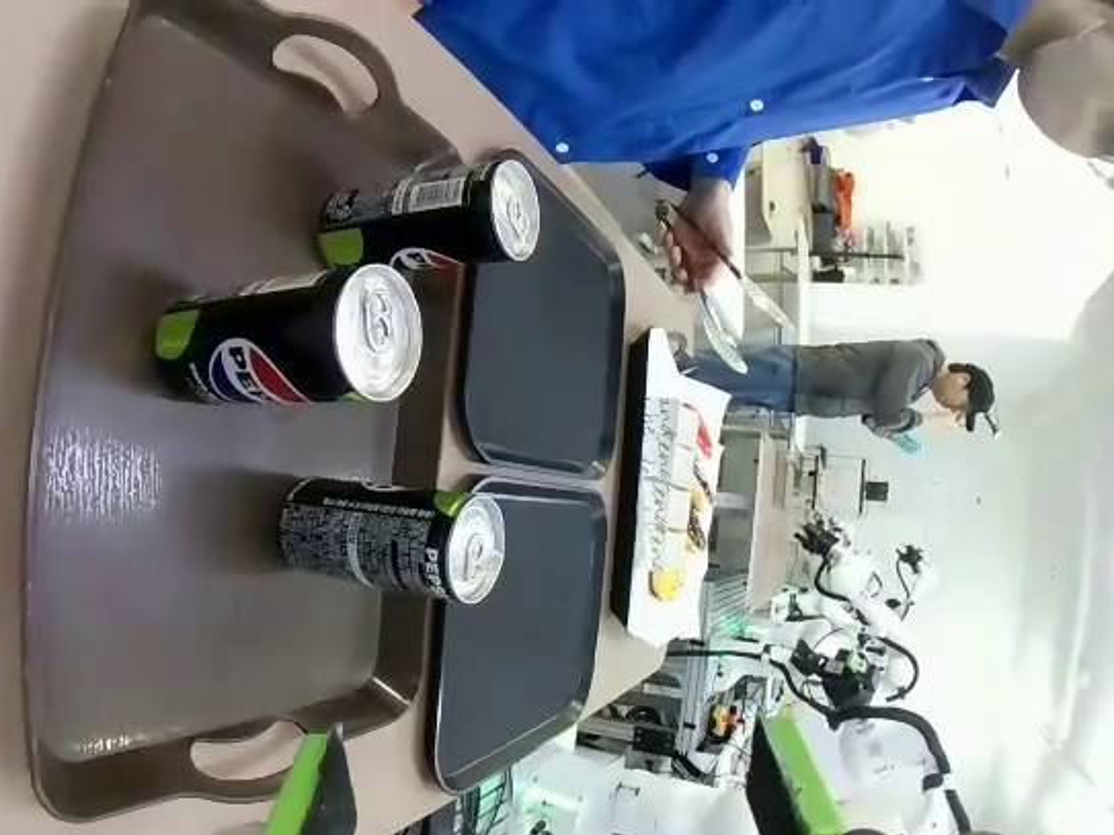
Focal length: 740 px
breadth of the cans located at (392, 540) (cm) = 4.9
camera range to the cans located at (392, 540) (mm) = 341
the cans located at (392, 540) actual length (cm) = 11.8
